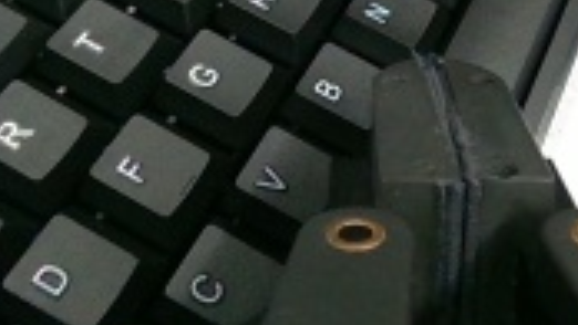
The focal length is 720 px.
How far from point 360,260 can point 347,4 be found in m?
0.079

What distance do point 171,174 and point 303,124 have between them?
23mm

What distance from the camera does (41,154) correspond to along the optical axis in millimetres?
112

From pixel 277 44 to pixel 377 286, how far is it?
0.072 m

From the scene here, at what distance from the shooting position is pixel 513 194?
0.073 m

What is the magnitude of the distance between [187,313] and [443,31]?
70 mm

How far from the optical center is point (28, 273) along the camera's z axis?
4.16 inches

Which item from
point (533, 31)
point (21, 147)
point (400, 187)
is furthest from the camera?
point (533, 31)

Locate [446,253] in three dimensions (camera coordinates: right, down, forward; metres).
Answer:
(0.017, 0.009, 0.076)

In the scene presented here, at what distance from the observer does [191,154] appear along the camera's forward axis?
0.376ft

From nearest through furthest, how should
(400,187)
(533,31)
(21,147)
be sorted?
(400,187) < (21,147) < (533,31)

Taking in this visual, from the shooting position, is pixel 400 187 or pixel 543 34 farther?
pixel 543 34

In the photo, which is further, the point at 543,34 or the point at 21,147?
the point at 543,34

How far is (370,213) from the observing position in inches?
2.85

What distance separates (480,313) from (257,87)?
0.057 meters

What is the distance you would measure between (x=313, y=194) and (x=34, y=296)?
0.136 ft

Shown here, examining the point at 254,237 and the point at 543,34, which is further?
the point at 543,34

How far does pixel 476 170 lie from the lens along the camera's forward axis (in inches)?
2.93

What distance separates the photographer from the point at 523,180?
7.3cm

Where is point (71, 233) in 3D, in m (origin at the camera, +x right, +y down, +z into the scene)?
(-0.030, 0.010, 0.108)

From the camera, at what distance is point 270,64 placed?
123mm

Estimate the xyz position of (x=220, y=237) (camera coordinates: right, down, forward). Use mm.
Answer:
(-10, 11, 110)

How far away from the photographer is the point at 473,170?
0.244 ft
